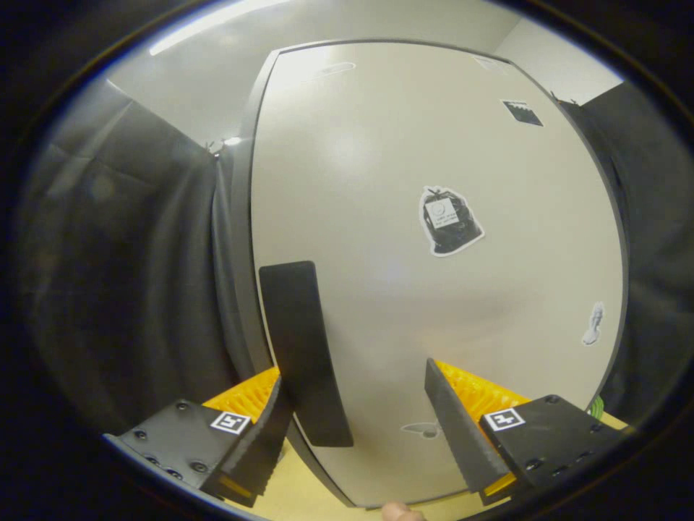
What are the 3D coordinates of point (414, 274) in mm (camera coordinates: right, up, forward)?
(43, -10, 147)

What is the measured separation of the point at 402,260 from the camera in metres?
0.149

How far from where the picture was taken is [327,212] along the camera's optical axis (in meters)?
0.162

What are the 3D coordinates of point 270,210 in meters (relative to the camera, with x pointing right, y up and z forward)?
(-0.059, 0.043, 0.171)

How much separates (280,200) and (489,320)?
17.9cm

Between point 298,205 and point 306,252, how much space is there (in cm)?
4.1

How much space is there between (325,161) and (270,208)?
2.28 inches

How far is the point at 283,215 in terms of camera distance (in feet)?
0.551

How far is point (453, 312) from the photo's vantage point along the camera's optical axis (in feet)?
0.458

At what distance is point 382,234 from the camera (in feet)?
0.504

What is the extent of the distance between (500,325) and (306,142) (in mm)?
219

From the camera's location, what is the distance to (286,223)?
0.167 m

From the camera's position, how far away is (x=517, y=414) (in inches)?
1.98

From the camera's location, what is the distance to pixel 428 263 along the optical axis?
14.6 cm
